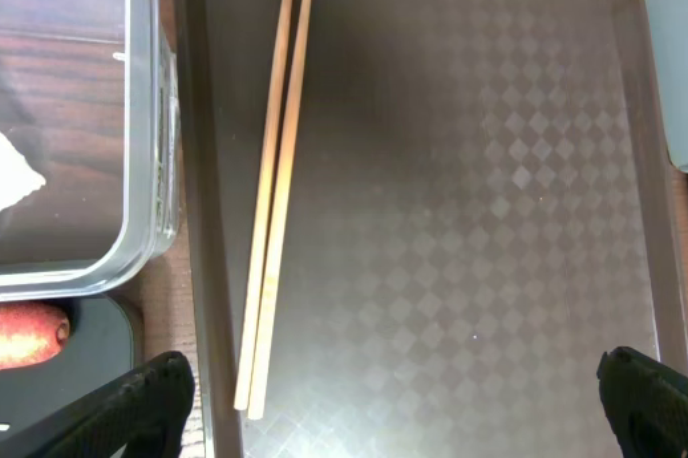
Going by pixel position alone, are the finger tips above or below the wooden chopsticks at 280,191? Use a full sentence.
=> In the picture, the finger tips are below the wooden chopsticks at 280,191.
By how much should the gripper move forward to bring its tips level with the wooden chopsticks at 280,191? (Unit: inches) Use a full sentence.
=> The remaining forward travel before the fingers are even with the wooden chopsticks at 280,191 is 6 inches.
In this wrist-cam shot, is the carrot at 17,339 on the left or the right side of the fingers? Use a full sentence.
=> With the gripper as reference, the carrot at 17,339 sits to the left.
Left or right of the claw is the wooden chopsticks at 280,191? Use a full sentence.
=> In this image, the wooden chopsticks at 280,191 sit on the gripper's left.
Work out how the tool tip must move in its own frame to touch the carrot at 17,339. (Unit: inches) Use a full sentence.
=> Shift 6 inches to the left, 2 inches down and 3 inches forward.
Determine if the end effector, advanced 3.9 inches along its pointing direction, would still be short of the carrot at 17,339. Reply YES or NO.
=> NO
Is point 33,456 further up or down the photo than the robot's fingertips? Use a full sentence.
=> Point 33,456 is further down in the photo.
